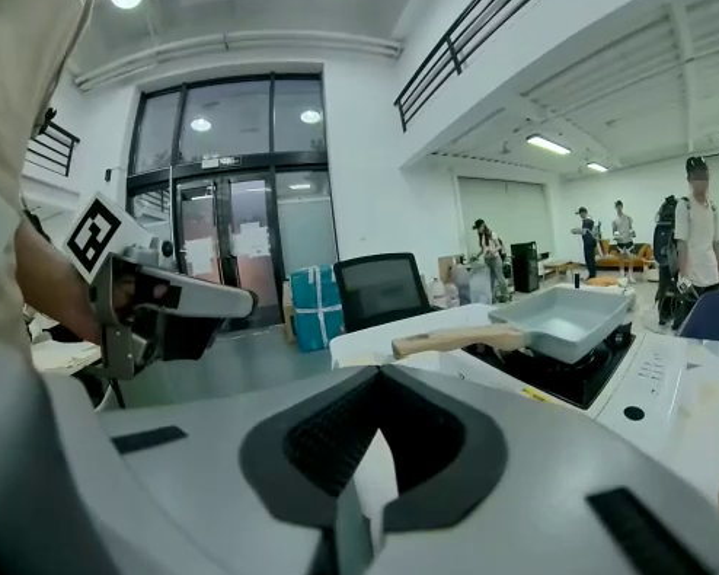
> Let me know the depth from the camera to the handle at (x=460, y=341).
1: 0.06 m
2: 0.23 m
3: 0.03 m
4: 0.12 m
2
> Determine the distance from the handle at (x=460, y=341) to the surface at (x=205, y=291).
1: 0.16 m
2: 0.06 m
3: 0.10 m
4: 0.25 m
4
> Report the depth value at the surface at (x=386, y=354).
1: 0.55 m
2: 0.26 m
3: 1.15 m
1
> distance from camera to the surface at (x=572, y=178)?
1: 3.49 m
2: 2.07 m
1
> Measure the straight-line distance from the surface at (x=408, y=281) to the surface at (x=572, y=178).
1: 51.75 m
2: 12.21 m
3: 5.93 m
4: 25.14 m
3
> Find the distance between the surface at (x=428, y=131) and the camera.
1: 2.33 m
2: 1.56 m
1
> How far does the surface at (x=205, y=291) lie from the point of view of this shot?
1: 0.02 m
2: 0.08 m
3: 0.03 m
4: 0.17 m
4
